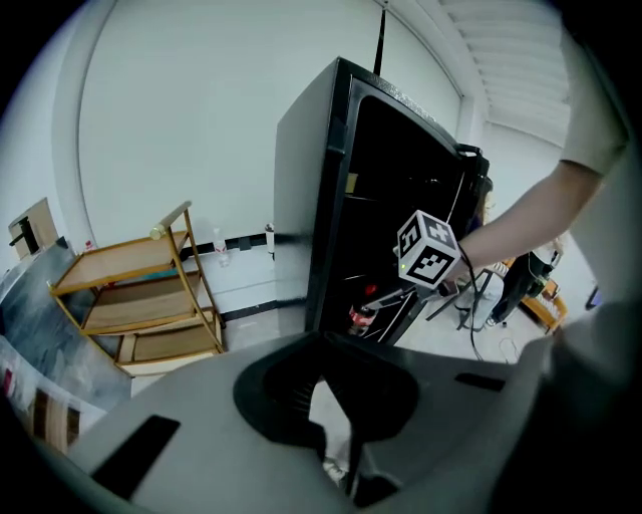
Can you tell how far the spot at pixel [277, 171] is from the camera? I need it in cm. Answer in a sentence.

From the viewpoint of this photo, the spot at pixel [277, 171] is 39.6 centimetres away.

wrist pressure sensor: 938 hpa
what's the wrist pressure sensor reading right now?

it's reading 938 hpa.

How far is the bottle @ [359, 315] from me, looking through this camera? I need it in cm. Answer in a sentence.

In camera coordinates, the bottle @ [359, 315] has a depth of 30.8 centimetres.

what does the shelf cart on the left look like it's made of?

probably wood

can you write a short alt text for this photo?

a person's arm reaches toward an open dark cabinet with a marker cube in front of it, near a three-tier cart in a white room.

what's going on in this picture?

someone is holding a device with a black and white patterned cube by an open, dark fridge-like cabinet, with a tiered cart off to the left and another person in the background.

